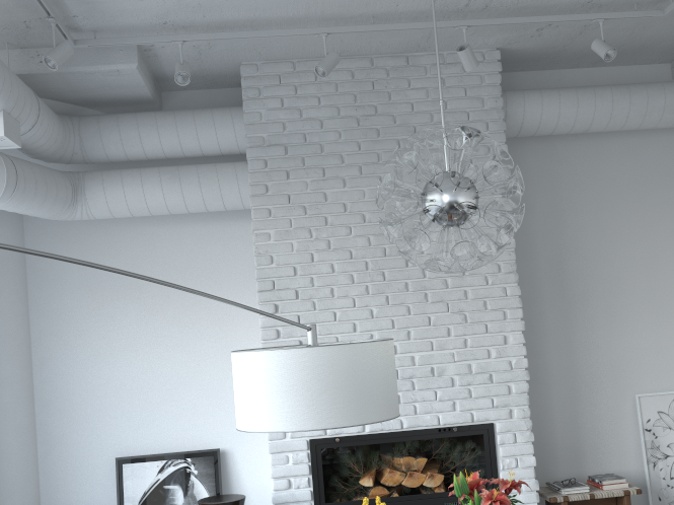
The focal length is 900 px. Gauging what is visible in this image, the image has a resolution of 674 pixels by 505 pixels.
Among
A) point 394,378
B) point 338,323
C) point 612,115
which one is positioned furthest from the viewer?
point 612,115

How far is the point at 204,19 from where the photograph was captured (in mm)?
4905

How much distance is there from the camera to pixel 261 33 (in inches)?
196

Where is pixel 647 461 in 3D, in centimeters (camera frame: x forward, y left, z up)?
(615, -215, -145)

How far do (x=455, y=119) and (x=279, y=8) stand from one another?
57.9 inches

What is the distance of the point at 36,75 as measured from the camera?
521 cm

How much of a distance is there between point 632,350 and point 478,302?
140cm

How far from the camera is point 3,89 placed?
4.40 m

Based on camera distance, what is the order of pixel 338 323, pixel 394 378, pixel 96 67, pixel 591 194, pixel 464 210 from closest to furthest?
pixel 394 378 → pixel 464 210 → pixel 96 67 → pixel 338 323 → pixel 591 194

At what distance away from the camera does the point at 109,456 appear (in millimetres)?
5995

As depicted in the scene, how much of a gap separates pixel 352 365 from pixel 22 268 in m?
4.40

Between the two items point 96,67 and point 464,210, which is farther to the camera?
point 96,67

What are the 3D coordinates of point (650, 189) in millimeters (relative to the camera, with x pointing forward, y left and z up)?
(6394, -2236, 452)

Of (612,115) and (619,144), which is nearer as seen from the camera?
(612,115)

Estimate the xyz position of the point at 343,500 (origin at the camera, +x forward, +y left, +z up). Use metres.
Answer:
(5.49, -0.04, -1.53)

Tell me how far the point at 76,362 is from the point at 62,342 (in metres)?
0.17

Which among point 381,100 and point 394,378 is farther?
point 381,100

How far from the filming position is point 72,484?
596 cm

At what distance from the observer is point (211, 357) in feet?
20.0

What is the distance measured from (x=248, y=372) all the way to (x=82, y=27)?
3.27 meters

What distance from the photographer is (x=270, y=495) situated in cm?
603

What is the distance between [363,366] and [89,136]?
3.98m

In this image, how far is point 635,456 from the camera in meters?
6.21
